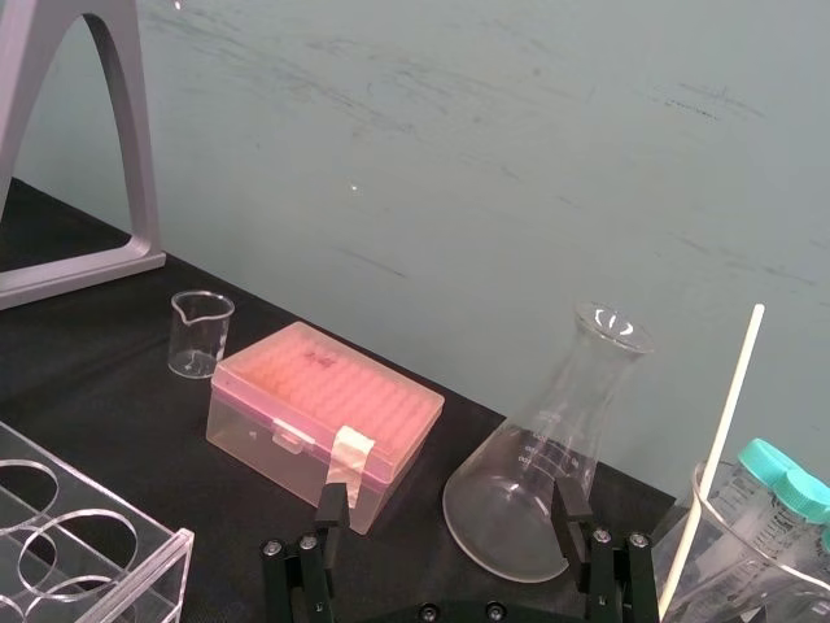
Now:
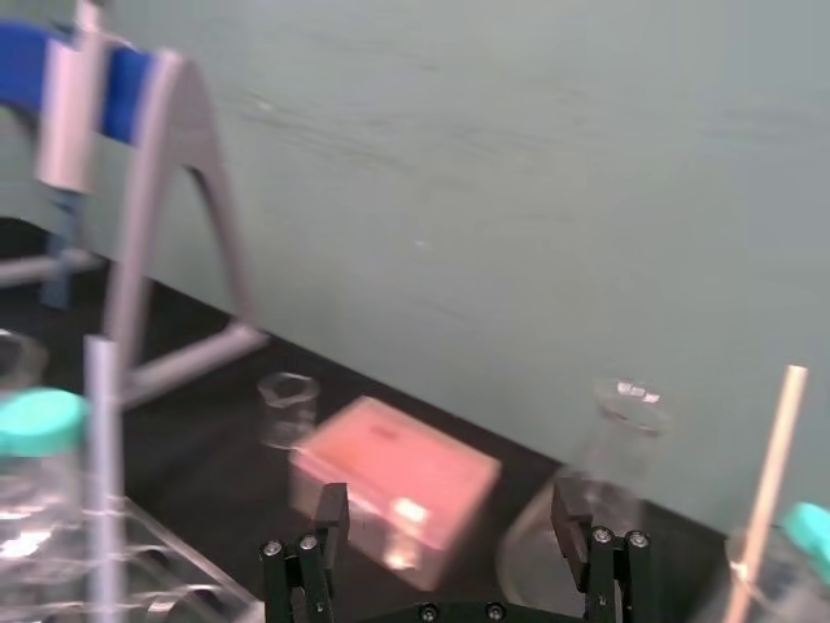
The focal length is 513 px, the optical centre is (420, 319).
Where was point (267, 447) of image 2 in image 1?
[172, 371]
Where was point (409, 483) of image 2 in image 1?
[349, 413]
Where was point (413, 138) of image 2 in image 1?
[353, 67]
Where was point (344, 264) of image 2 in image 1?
[261, 201]
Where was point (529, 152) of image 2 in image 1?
[477, 98]
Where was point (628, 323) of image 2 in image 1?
[556, 287]
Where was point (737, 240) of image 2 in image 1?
[668, 211]
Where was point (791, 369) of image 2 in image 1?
[756, 307]
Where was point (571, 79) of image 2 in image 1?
[528, 25]
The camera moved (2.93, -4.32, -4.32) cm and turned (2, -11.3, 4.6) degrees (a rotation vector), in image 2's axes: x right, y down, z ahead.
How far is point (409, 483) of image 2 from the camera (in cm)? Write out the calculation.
Same point in image 1: (349, 413)
Lens distortion: small
Without the rotation = (349, 413) rotated by (-2, 11.3, -4.6) degrees = (459, 432)
Parallax in y = 432 - 483 = -51 px
Pixels from centre = 432 - 319 = 113 px
Depth = (focal length * move down - pixels from centre * move ahead) / parallax = (513 * (-4.32) - 113 * (-4.32)) / (-51) = (-2216.16 - (-488.16)) / (-51) = -1728 / (-51) = 33.9 cm
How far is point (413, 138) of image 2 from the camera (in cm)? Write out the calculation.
Same point in image 1: (353, 67)
Lens distortion: small
Without the rotation = (353, 67) rotated by (-2, 11.3, -4.6) degrees = (436, 93)
Parallax in y = 93 - 138 = -45 px
Pixels from centre = 93 - 319 = -226 px
Depth = (focal length * move down - pixels from centre * move ahead) / parallax = (513 * (-4.32) - (-226) * (-4.32)) / (-45) = (-2216.16 - 976.32) / (-45) = -3192.48 / (-45) = 70.9 cm
